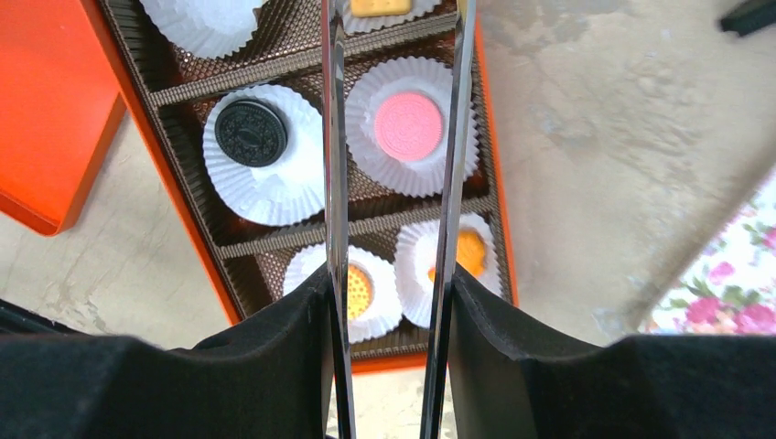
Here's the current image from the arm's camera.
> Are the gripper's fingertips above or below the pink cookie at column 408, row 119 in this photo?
below
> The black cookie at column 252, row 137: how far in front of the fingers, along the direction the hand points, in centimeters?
12.5 cm
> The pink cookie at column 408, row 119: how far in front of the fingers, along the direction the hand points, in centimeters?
13.3 cm
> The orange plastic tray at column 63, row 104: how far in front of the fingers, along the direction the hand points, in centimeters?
16.5 cm
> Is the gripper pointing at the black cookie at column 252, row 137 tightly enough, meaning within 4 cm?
no
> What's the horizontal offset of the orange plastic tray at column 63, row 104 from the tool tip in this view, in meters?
left by 0.239 m
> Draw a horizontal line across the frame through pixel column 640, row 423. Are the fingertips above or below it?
above
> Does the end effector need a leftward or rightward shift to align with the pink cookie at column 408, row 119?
right
